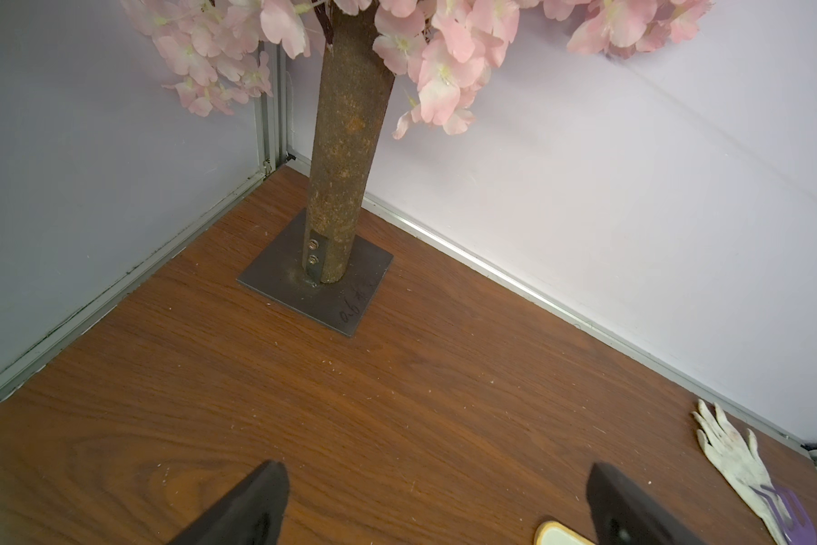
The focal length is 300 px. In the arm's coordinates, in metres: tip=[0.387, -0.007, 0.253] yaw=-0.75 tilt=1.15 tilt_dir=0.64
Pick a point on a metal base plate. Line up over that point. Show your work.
Metal base plate: pixel (334, 305)
Where the gripper would land: (339, 515)
Gap right in the image ≈ -0.043 m
Gap up in the image ≈ 0.199 m
Image right, in the arm's axes = (cos(yaw), sin(yaw)) = (cos(-0.75), sin(-0.75)) = (0.732, -0.682)
Image up, in the arm's axes = (-sin(yaw), cos(yaw)) = (0.682, 0.732)
Move = gap right × image right + gap up × image up = -0.043 × (0.732, -0.682) + 0.199 × (0.682, 0.732) = (0.104, 0.175) m
Goal = tip + move = (0.387, -0.007) + (0.104, 0.175) = (0.491, 0.168) m
Length of the move = √(0.104² + 0.175²) = 0.204 m
Lined up before moving (within 0.02 m)? 0.204 ≥ 0.02, so no
